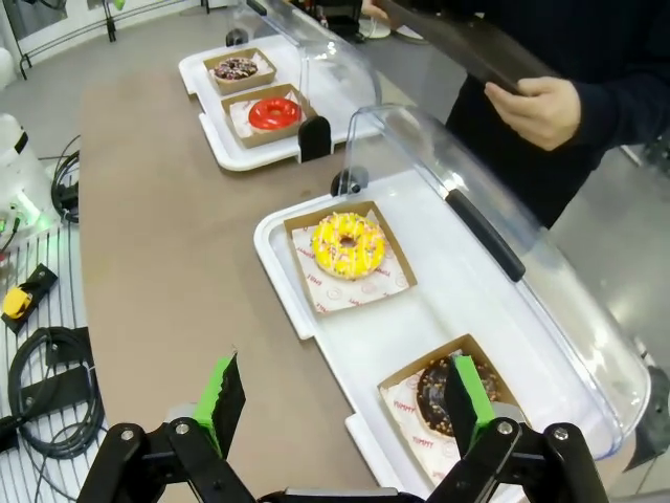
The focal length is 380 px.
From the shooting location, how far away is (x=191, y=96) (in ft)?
2.314

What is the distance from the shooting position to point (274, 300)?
461 millimetres

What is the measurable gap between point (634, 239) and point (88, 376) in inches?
103.18

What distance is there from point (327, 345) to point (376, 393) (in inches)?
3.01

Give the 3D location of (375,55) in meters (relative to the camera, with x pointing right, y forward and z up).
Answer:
(0.315, 2.662, 1.604)

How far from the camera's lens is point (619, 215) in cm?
190.8

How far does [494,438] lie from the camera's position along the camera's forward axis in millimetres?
84

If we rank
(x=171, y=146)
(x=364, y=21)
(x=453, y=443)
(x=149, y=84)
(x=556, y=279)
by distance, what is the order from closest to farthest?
(x=556, y=279) < (x=453, y=443) < (x=171, y=146) < (x=149, y=84) < (x=364, y=21)

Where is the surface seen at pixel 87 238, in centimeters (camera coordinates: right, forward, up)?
(-38.2, 49.7, 3.3)

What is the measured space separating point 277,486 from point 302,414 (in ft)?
0.277

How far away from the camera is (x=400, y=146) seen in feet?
1.201

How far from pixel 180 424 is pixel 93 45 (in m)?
4.133

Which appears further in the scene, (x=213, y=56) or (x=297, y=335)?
(x=213, y=56)

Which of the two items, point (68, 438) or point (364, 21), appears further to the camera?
point (364, 21)

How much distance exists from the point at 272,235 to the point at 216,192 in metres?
0.141

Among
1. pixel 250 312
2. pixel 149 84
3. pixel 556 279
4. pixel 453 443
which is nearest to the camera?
pixel 556 279

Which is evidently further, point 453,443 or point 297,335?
point 297,335

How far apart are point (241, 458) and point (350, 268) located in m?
0.252

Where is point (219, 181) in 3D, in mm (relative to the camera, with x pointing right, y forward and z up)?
(-182, 569, 123)

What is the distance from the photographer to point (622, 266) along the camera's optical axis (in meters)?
1.686

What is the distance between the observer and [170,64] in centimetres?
79.0

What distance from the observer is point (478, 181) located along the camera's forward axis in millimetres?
361

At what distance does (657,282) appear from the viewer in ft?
5.388
